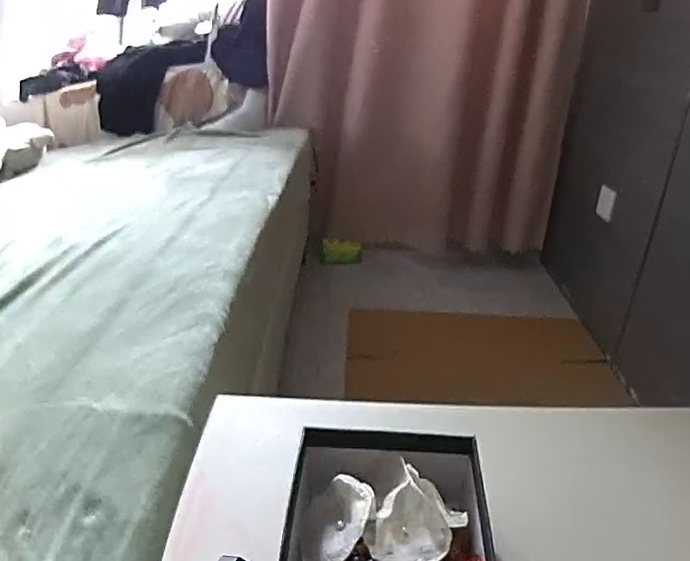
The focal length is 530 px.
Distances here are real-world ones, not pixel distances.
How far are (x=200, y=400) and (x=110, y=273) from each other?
304 millimetres

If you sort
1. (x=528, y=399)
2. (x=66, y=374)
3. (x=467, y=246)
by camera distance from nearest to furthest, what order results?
(x=66, y=374) < (x=528, y=399) < (x=467, y=246)

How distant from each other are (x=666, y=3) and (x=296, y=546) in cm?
135.1

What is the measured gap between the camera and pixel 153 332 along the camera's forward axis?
526 millimetres

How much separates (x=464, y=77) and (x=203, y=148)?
0.753 meters

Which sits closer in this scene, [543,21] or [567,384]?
[567,384]

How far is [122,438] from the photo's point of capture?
0.377 metres

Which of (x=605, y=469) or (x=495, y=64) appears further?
(x=495, y=64)

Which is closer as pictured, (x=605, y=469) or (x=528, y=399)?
(x=605, y=469)

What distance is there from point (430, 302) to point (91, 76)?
1482 mm

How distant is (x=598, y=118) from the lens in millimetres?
1363

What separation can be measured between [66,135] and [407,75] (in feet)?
3.792

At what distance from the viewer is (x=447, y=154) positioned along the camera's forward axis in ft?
5.148

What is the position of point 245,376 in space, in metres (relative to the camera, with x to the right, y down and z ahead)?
(-0.128, 0.116, 0.661)

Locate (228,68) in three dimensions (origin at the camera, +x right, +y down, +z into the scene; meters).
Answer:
(-0.393, -0.676, 1.574)

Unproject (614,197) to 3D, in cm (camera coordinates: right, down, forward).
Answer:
(67.9, -24.4, 125.2)

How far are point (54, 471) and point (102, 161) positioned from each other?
1186 millimetres

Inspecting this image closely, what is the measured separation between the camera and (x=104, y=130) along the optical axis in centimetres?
163.2

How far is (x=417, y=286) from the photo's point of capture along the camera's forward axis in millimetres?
1603

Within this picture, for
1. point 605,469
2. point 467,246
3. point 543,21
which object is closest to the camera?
point 605,469

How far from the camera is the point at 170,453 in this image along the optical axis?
1.215 feet

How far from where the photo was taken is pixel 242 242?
0.756 metres

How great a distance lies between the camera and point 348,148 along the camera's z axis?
64.11 inches
